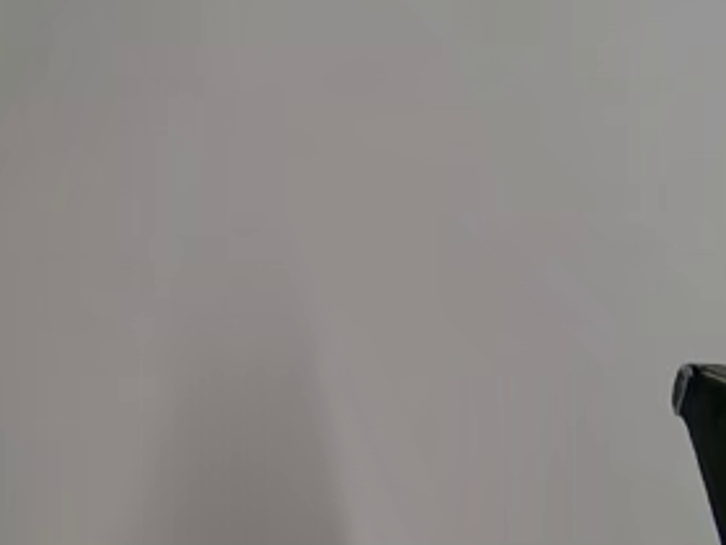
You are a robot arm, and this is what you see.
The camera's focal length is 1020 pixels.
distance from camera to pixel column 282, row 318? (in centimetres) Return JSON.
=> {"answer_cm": 17.5}
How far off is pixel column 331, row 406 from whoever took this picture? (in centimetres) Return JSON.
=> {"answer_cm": 16.9}
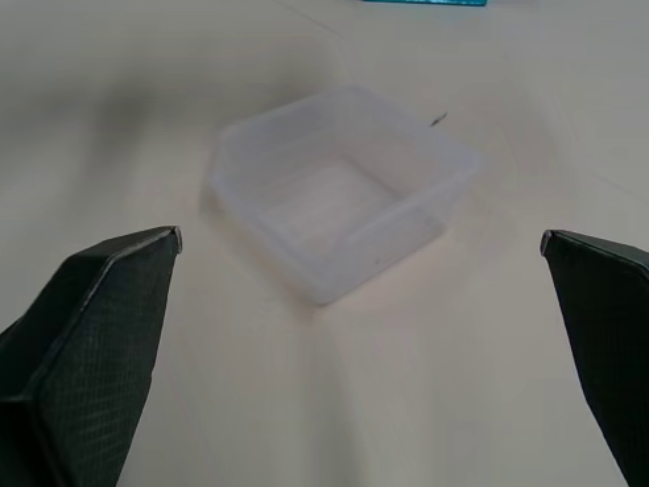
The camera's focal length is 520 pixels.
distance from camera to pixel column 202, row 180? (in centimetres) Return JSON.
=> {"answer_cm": 28.7}
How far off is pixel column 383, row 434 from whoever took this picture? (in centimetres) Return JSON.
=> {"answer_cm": 19.2}
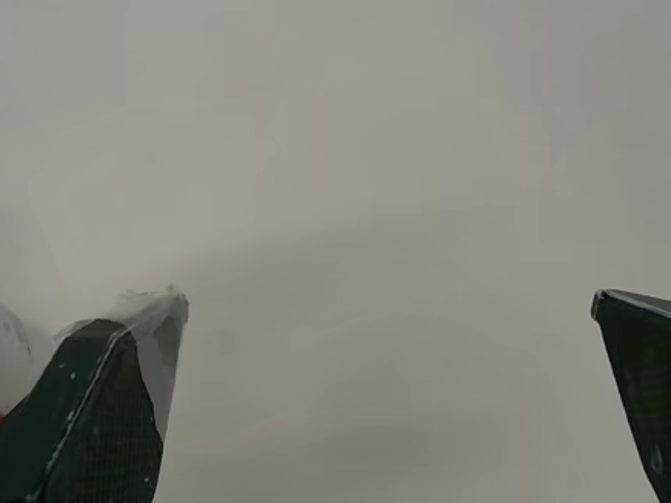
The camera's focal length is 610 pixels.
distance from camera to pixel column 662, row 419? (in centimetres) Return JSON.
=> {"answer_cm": 8.3}
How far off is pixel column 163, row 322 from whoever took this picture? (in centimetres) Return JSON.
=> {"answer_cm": 9.2}
